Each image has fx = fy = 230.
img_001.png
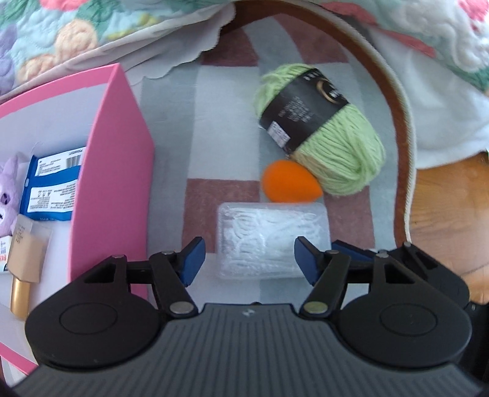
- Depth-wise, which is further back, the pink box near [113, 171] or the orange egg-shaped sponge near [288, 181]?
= orange egg-shaped sponge
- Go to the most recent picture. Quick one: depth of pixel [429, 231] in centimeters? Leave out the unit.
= 20.7
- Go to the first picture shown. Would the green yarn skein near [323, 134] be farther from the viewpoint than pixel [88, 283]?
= Yes
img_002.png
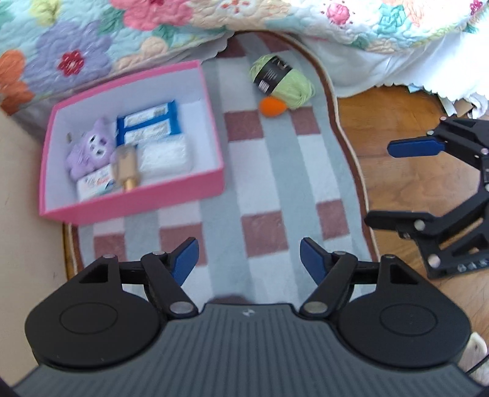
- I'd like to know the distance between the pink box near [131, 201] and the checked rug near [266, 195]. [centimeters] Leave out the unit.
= 20.8
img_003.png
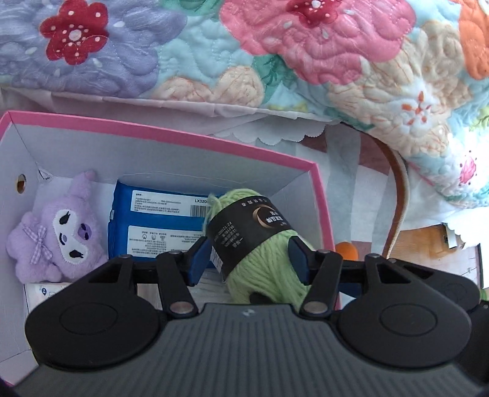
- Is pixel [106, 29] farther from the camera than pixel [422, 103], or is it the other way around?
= pixel [422, 103]
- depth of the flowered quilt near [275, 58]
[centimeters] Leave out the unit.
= 18.6
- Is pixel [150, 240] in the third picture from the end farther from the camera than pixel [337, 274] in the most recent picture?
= Yes
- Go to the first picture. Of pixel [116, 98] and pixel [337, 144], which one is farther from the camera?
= pixel [337, 144]
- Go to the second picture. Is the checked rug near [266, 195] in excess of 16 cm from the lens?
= Yes
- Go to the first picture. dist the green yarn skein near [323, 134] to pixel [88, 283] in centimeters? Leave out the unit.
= 16.3
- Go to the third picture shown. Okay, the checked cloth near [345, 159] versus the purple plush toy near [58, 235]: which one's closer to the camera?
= purple plush toy
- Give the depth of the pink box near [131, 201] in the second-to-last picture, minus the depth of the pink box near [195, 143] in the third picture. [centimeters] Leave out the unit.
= 11.9
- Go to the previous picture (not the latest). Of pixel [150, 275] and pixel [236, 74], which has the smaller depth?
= pixel [150, 275]
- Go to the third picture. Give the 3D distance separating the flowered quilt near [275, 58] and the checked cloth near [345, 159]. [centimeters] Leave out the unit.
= 21.2
